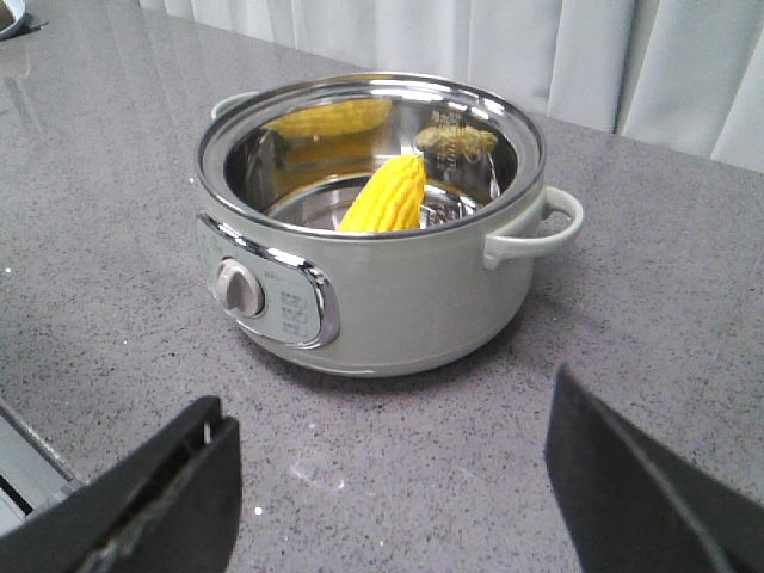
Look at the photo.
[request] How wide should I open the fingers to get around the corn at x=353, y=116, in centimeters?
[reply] roughly 2.6 centimeters
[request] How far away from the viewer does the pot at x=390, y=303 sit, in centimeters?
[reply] 34.6 centimeters from the camera.
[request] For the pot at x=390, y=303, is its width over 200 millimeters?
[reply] Yes.
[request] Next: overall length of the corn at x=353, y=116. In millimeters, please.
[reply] It comes to about 102 millimeters.
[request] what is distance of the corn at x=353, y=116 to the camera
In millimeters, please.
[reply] Its depth is about 496 millimeters.
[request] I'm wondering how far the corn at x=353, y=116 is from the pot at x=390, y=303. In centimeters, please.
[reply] Approximately 21.4 centimeters.
